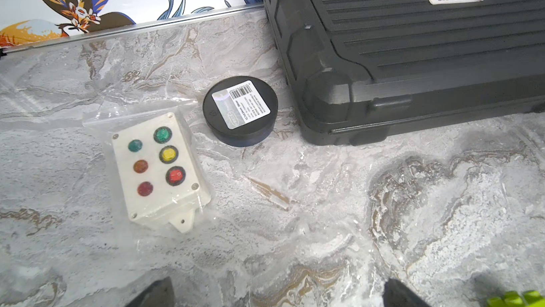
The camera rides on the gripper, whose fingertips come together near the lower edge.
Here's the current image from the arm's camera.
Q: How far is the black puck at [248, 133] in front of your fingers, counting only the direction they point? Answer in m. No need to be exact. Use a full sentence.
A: Looking down the gripper's axis, the fingertips are behind the black puck at [248, 133] by 0.16 metres.
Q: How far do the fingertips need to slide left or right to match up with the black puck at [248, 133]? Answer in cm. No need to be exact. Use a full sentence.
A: Measured left/right from the fingertips, the black puck at [248, 133] sits 3 centimetres to the left.
